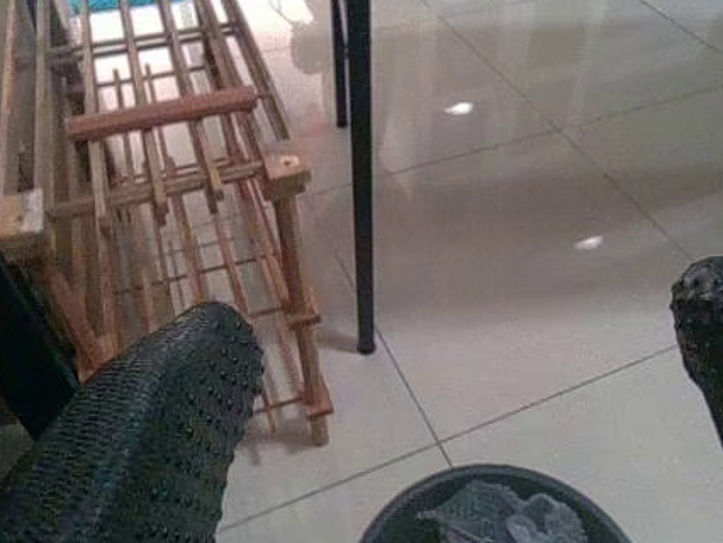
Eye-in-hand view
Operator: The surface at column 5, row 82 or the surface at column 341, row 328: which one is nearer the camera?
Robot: The surface at column 5, row 82 is closer to the camera.
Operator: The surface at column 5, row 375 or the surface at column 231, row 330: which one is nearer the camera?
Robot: The surface at column 231, row 330 is closer to the camera.
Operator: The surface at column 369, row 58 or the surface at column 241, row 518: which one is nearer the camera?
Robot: The surface at column 369, row 58 is closer to the camera.
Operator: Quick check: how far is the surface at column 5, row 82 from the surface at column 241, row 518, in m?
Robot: Just about 0.530 m.
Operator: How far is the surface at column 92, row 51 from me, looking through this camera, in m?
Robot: Roughly 0.717 m.
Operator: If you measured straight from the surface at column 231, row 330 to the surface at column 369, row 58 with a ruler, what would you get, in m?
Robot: Around 0.626 m, point to point.
